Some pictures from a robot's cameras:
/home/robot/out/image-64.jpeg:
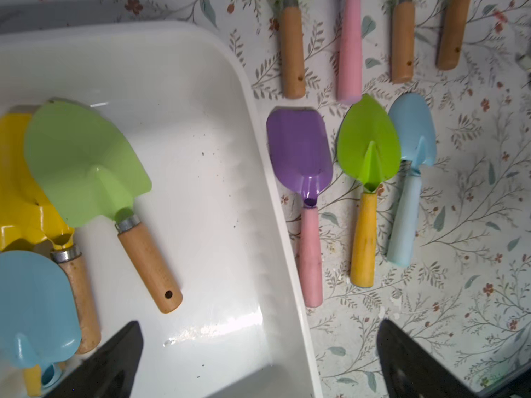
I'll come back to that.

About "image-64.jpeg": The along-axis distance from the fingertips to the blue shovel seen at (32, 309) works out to 5.9 centimeters.
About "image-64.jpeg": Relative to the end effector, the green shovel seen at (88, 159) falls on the left.
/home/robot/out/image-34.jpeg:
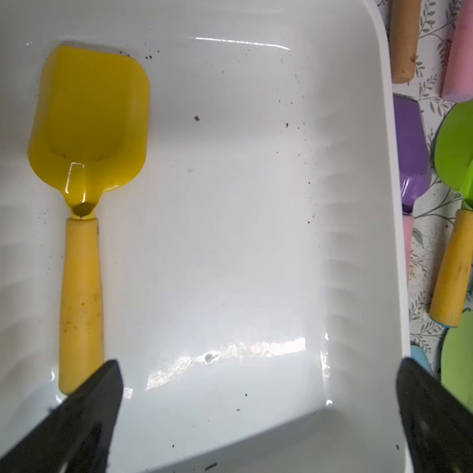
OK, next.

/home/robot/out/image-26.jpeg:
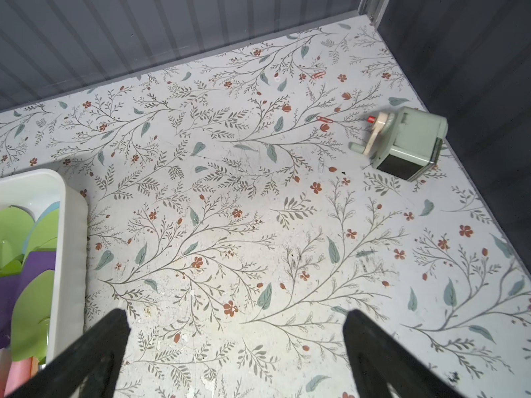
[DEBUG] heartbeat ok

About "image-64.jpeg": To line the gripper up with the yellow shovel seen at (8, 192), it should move 18.4 centimeters left and 1.3 centimeters up.
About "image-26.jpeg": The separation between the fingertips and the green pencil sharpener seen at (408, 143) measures 32.2 centimeters.
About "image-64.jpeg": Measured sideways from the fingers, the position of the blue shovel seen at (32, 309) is 16.5 centimeters left.
